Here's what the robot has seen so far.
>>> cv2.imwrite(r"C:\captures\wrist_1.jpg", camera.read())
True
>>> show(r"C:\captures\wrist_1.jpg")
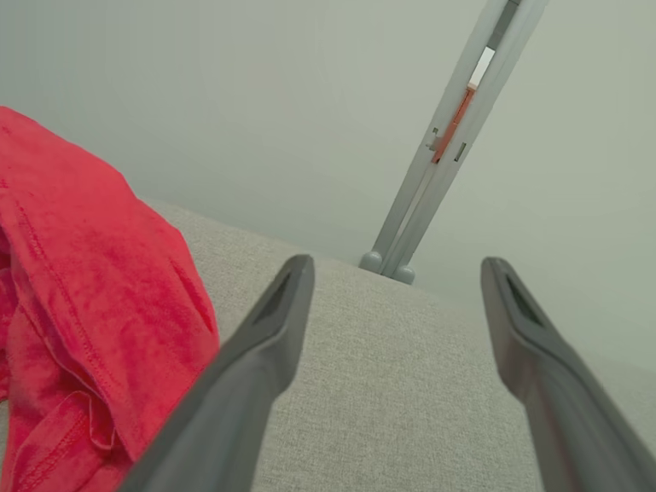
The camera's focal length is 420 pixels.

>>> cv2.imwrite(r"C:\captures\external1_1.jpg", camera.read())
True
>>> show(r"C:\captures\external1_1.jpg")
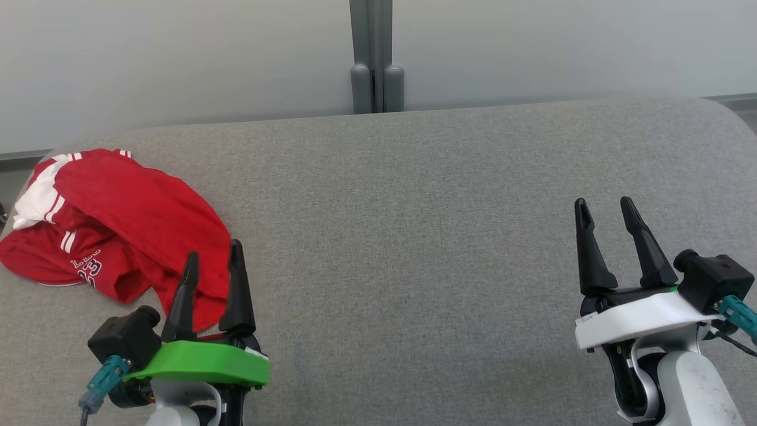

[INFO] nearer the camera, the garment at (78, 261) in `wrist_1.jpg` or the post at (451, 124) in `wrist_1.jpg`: The garment.
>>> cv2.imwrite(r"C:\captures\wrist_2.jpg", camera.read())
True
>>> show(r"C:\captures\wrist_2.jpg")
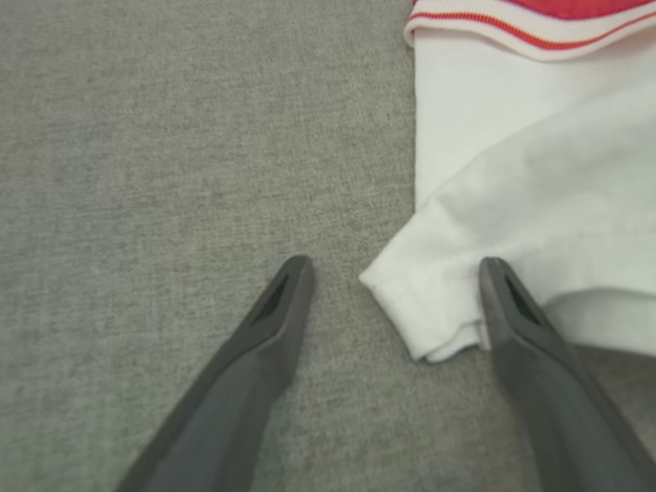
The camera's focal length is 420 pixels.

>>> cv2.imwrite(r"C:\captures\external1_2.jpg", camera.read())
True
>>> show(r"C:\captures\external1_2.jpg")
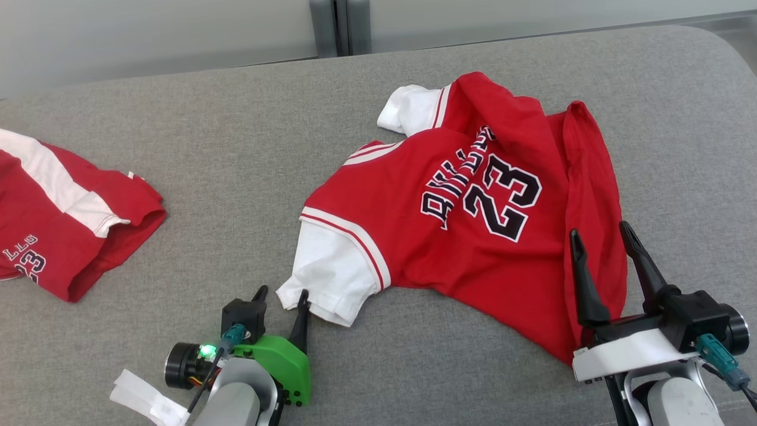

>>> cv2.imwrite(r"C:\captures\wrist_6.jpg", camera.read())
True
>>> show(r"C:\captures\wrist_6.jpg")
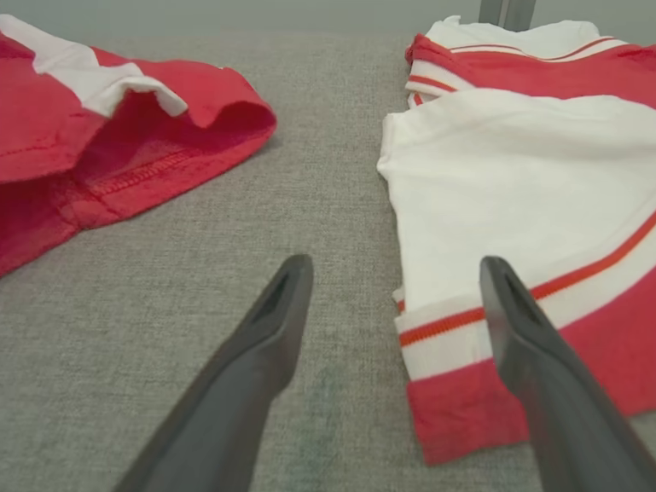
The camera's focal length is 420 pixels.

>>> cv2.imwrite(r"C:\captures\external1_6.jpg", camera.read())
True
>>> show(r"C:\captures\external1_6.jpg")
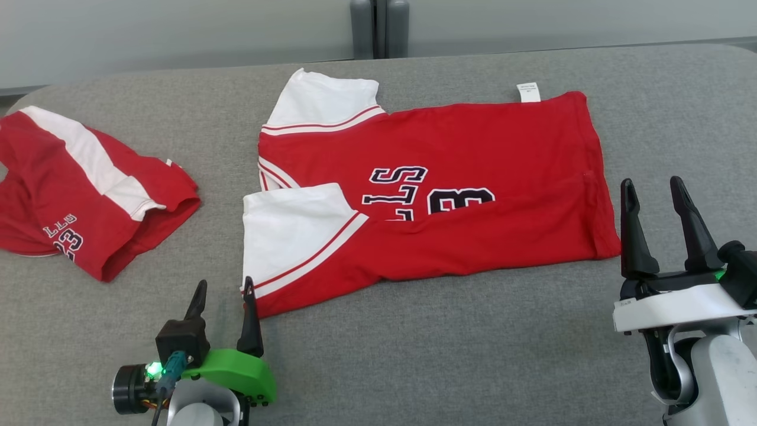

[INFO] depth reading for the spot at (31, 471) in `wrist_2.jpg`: 85 mm.
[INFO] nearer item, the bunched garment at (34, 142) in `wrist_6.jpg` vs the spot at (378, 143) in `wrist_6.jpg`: The bunched garment at (34, 142) in `wrist_6.jpg`.
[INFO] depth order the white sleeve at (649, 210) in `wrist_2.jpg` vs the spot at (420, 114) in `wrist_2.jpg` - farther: The spot at (420, 114) in `wrist_2.jpg`.
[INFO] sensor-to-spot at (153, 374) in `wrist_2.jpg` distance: 92 mm.
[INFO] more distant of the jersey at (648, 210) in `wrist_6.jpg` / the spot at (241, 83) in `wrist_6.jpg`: The spot at (241, 83) in `wrist_6.jpg`.
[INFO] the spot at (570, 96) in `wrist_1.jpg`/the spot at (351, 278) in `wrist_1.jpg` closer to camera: The spot at (351, 278) in `wrist_1.jpg`.
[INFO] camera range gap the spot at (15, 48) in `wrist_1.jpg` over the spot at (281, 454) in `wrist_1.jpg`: 429 mm.
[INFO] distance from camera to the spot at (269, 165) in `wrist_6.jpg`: 203 mm.
